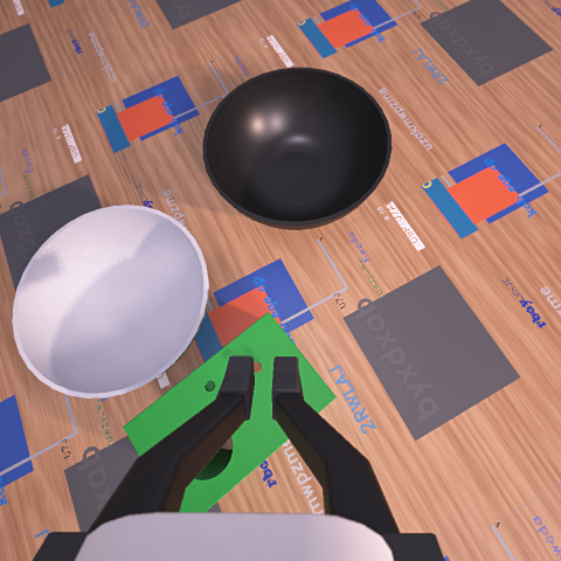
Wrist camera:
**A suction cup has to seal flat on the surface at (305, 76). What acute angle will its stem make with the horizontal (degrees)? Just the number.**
14

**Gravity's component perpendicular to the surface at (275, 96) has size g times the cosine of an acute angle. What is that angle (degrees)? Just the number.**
67

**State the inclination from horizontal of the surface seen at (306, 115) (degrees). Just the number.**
52

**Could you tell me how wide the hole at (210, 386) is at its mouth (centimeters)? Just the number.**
0.6

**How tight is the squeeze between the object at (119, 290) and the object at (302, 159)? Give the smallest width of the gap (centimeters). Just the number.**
3.5

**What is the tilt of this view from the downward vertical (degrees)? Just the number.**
17

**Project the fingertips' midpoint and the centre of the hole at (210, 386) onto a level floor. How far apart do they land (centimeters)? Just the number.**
3.6

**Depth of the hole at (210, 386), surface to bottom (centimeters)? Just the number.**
0.4

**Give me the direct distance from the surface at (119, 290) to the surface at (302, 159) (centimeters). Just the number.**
19.1

